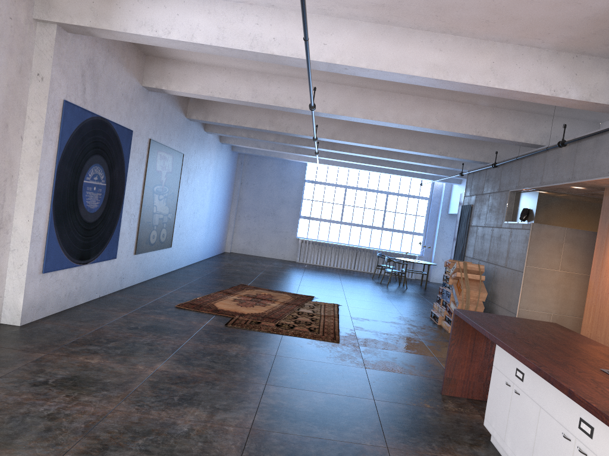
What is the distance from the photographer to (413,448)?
4.26 metres

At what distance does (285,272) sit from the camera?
49.6 feet

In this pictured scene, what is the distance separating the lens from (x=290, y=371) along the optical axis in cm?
583

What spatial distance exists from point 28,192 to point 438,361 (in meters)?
5.57

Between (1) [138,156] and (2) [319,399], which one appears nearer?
(2) [319,399]

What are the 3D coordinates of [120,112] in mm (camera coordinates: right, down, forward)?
(-3146, -1936, 8018)

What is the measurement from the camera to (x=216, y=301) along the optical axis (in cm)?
910

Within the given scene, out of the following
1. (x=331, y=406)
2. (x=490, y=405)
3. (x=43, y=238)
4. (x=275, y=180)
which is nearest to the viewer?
(x=490, y=405)

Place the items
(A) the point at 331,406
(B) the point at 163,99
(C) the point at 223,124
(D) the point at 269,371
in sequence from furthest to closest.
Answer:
(C) the point at 223,124, (B) the point at 163,99, (D) the point at 269,371, (A) the point at 331,406

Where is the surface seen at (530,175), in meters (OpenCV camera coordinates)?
(3.39, -1.07, 8.75)

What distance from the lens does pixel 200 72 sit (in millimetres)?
8721

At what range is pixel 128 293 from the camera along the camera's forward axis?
29.1ft

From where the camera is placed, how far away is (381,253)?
57.2 ft

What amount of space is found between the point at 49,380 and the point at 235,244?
573 inches

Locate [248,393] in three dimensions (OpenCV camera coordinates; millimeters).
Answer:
(-742, 1456, 4977)

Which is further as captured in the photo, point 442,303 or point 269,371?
point 442,303

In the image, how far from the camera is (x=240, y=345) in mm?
6635

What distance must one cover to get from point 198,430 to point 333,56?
4106 mm

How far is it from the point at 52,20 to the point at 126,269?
4.54 meters

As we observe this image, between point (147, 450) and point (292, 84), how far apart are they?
259 inches

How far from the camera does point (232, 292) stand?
33.8 feet

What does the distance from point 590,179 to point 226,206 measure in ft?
42.7
